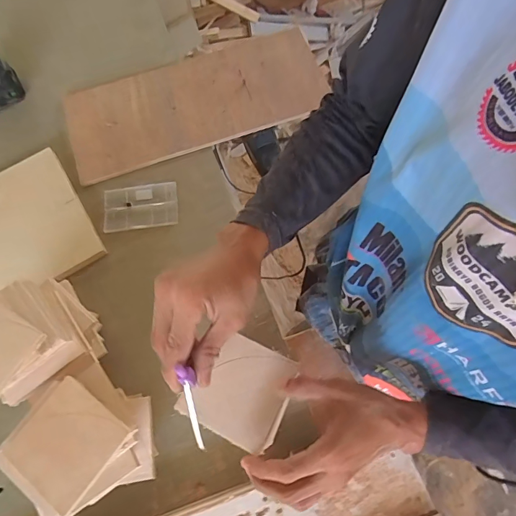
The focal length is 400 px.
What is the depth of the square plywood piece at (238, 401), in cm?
42.5
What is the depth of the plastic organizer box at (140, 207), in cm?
69.4
